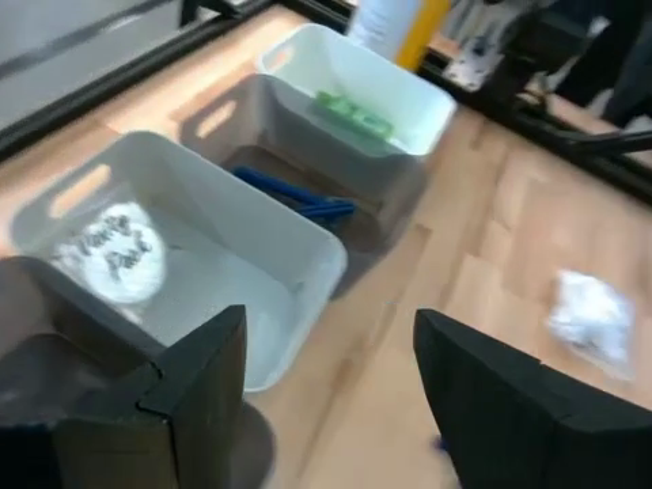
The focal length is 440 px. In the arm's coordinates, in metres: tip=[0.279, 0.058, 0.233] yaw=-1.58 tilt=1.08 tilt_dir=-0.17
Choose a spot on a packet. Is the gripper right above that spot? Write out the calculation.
Packet: pixel (122, 251)
Going straight down, the gripper lands: below the image
Offset right in the image ≈ -0.086 m
Offset up in the image ≈ 0.150 m
Image right, in the arm's axes = (cos(yaw), sin(yaw)) = (cos(-1.58), sin(-1.58)) = (-0.009, -1.000)
Image up, in the arm's axes = (-sin(yaw), cos(yaw)) = (1.000, -0.009)
Move = offset right × image right + offset up × image up = -0.086 × (-0.009, -1.000) + 0.150 × (1.000, -0.009) = (0.151, 0.085) m
Target = tip + move = (0.279, 0.058) + (0.151, 0.085) = (0.430, 0.143) m
Distance to move = √(0.151² + 0.085²) = 0.173 m
Lined up (within 0.02 m)? 0.173 ≥ 0.02, so no
